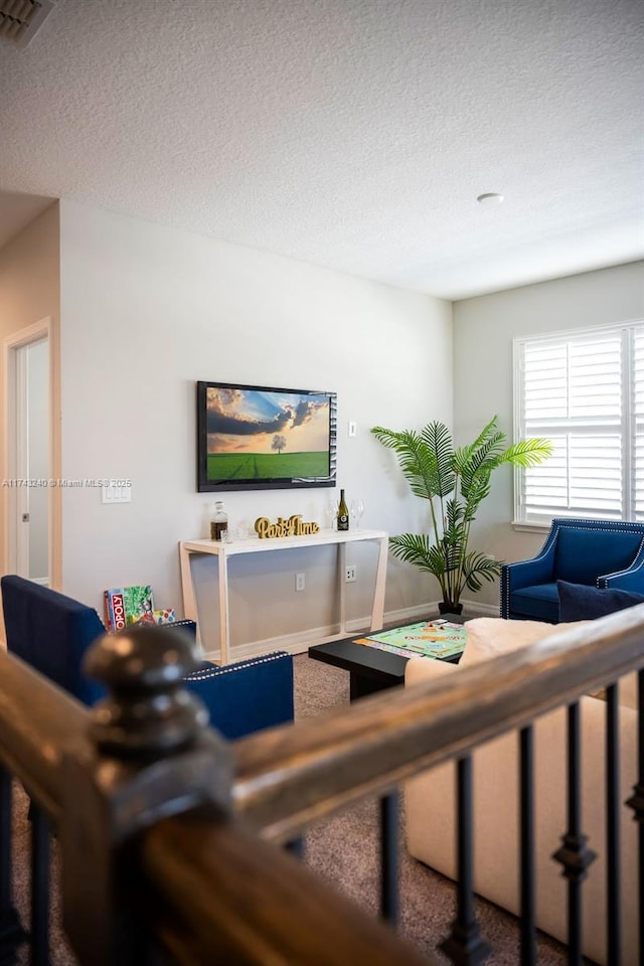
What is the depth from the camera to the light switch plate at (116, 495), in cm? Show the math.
Edge pixels: (101, 495), (131, 494)
True span parallel to the image plane ~ 17.7 cm
Apparent span = sqrt((131 - 101)**2 + (495 - 494)**2) = 30 px
Focal length ~ 670 px
Distance = focal length * true span / apparent span = 670 * 17.7 / 30 = 395.3 cm
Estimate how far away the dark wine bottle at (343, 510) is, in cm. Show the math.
Edge pixels: (342, 489), (342, 531)
True span parallel to the image plane ~ 31.5 cm
Apparent span = 531 - 489 = 42 px
Distance = focal length * true span / apparent span = 670 * 31.5 / 42 = 502.5 cm
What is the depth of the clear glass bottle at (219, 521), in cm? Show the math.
Edge pixels: (219, 501), (219, 541)
True span parallel to the image plane ~ 25.9 cm
Apparent span = 541 - 501 = 40 px
Distance = focal length * true span / apparent span = 670 * 25.9 / 40 = 433.8 cm
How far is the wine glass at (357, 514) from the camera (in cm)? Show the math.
Edge pixels: (357, 499), (356, 529)
True span parallel to the image plane ~ 22.5 cm
Apparent span = sqrt((357 - 356)**2 + (529 - 499)**2) = 30 px
Distance = focal length * true span / apparent span = 670 * 22.5 / 30 = 502.5 cm
